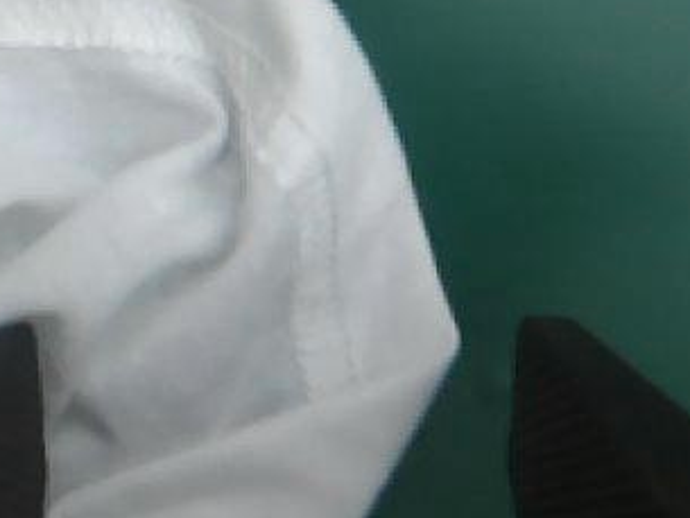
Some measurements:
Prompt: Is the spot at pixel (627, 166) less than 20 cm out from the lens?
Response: yes

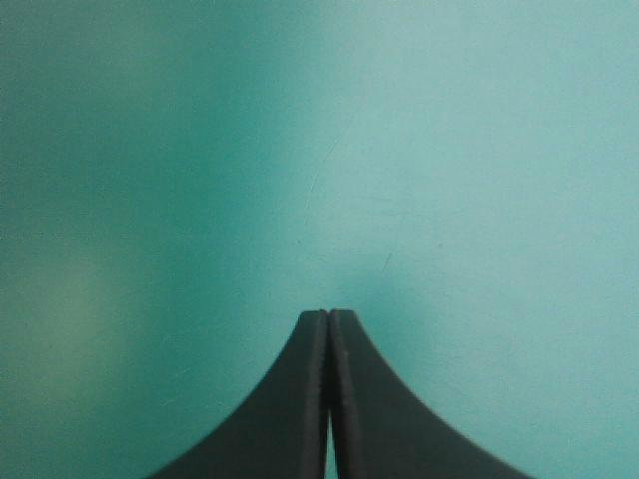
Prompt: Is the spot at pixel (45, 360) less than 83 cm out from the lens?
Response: yes

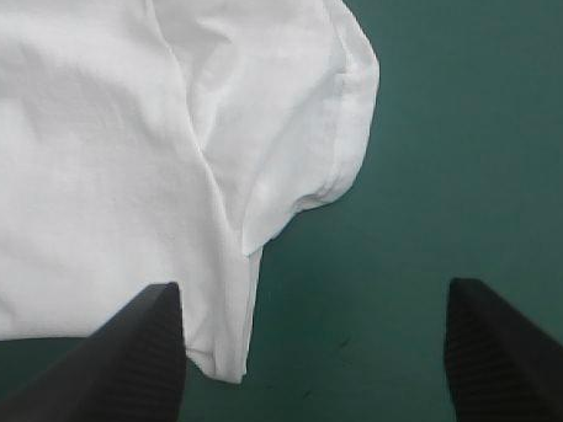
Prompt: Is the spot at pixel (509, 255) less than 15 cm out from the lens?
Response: no

